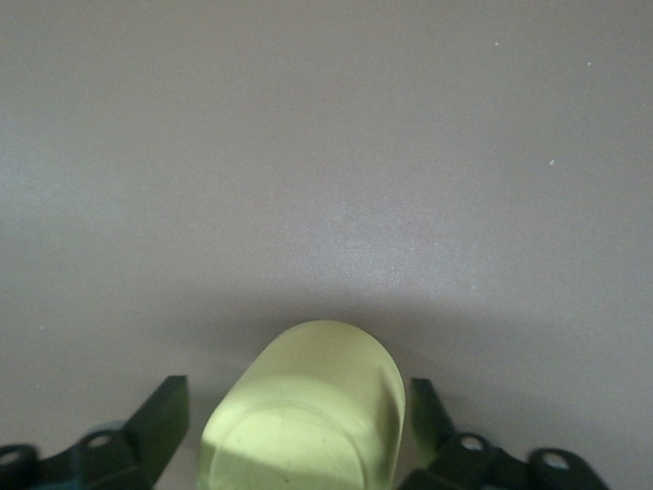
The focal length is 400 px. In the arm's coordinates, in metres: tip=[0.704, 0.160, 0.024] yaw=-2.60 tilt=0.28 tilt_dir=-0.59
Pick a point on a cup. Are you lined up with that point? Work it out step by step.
Cup: at (306, 407)
Spot straight below the gripper: (303, 390)
Offset right in the image ≈ 0.012 m
Offset up in the image ≈ 0.008 m (measured in the arm's xy plane; from this camera angle, the point appears below the landing spot)
Image right, in the arm's axes = (cos(yaw), sin(yaw)) = (cos(-2.60), sin(-2.60)) = (-0.857, -0.516)
Image up, in the arm's axes = (-sin(yaw), cos(yaw)) = (0.516, -0.857)
Move = offset right × image right + offset up × image up = 0.012 × (-0.857, -0.516) + 0.008 × (0.516, -0.857) = (-0.006, -0.013) m
Target = tip + move = (0.704, 0.160) + (-0.006, -0.013) = (0.698, 0.147) m
Length of the move = √((-0.006)² + (-0.013)²) = 0.014 m
Lined up (within 0.02 m)? 0.014 < 0.02, so yes
